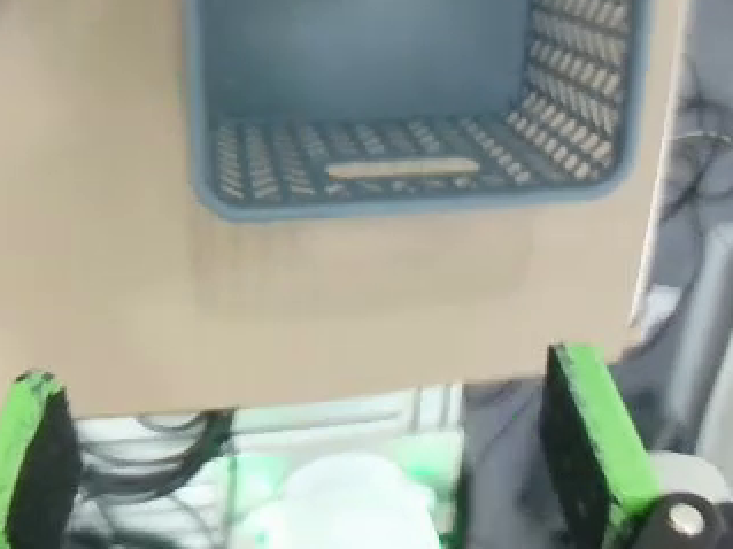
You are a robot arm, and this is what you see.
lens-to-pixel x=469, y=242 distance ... 56.0 centimetres
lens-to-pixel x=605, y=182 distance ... 41.8 centimetres
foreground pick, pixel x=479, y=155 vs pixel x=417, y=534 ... pixel x=479, y=155
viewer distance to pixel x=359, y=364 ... 58.4 centimetres
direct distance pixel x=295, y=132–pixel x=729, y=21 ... 138.9 centimetres
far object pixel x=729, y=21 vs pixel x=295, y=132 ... pixel x=729, y=21
